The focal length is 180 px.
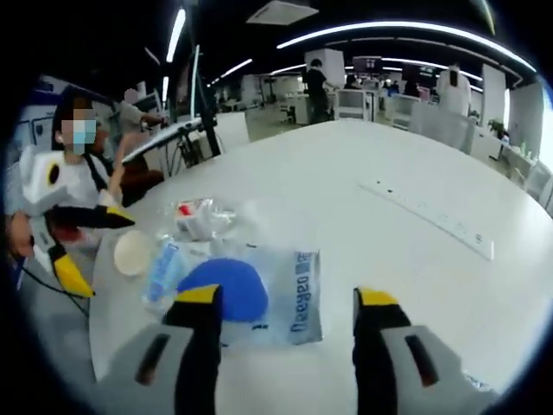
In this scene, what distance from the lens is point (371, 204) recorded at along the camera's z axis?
0.889ft

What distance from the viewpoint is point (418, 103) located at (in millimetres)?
722

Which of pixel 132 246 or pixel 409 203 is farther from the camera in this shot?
pixel 409 203

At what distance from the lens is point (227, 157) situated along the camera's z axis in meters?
0.544

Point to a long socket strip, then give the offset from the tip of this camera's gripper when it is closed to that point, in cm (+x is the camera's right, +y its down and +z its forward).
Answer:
[432, 216], offset (23.2, -4.5, 9.6)

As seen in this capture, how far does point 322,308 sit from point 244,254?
0.108m

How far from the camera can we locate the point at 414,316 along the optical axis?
12.3 cm

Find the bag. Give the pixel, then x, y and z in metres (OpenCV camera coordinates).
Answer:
[251,290], at (-0.033, 0.081, 0.170)

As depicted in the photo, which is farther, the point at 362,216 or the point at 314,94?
the point at 314,94

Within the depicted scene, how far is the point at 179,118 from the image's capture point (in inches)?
22.99

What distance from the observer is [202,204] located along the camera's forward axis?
0.232 meters

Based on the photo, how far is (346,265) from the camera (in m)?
0.193

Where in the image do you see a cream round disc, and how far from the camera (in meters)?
(134, 252), 0.199 meters

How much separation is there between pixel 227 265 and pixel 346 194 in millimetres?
222

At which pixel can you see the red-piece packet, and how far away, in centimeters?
[197, 216], 22.3 centimeters

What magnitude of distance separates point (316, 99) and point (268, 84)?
2522mm

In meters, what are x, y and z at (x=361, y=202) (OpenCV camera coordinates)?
(0.127, -0.012, 0.279)

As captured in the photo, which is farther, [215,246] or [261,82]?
[261,82]

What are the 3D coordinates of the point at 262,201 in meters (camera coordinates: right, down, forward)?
(-0.038, -0.014, 0.316)

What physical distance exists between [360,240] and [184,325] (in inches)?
8.41

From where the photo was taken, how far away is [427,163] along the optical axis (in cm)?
36.9
